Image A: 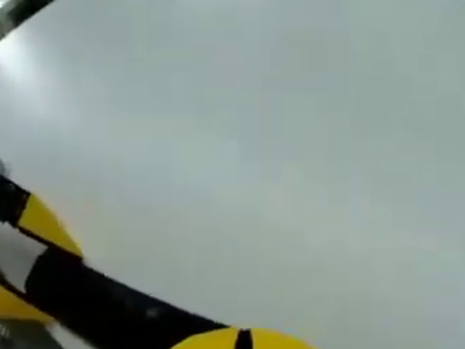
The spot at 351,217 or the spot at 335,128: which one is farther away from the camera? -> the spot at 335,128
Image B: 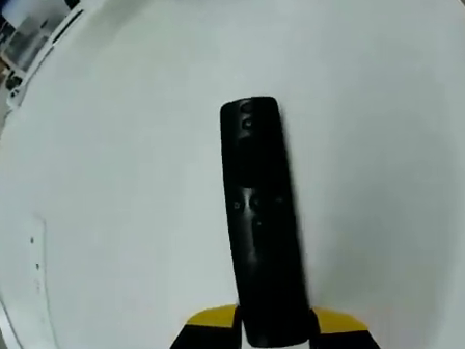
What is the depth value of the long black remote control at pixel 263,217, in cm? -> 10.4 centimeters
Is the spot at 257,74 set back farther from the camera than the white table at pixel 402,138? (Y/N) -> Y
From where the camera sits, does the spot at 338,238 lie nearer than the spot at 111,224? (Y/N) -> Y
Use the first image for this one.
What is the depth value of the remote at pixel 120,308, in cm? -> 13.7 centimeters
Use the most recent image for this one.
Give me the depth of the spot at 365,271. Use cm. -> 10.4 centimeters
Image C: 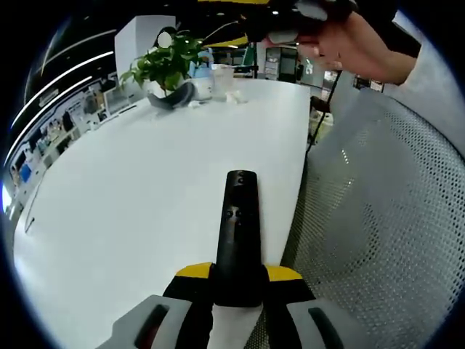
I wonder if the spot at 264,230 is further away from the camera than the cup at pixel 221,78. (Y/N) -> N
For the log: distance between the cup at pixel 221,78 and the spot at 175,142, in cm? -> 31.1 centimeters
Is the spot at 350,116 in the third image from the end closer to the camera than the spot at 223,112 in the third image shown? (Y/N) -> Y
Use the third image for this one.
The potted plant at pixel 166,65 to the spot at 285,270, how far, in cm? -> 65.1 centimeters
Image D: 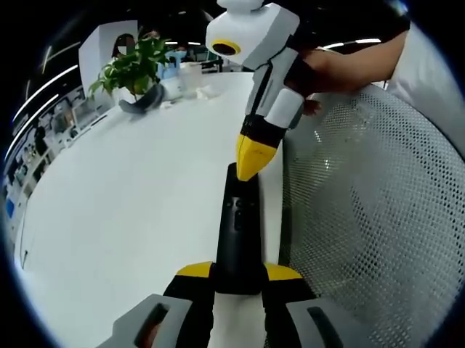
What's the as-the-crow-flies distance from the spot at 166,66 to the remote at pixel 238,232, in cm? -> 59.8 centimeters
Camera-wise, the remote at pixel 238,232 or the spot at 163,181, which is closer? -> the remote at pixel 238,232
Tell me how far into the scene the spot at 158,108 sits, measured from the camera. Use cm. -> 43.0 centimeters
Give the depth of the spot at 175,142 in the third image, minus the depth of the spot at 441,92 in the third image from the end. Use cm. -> 16.5 centimeters
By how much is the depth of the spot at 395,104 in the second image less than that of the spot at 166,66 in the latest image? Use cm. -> 25.4 centimeters
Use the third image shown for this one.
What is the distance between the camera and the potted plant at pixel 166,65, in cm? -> 38.1 centimeters
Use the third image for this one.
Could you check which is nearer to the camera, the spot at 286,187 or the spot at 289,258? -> the spot at 289,258
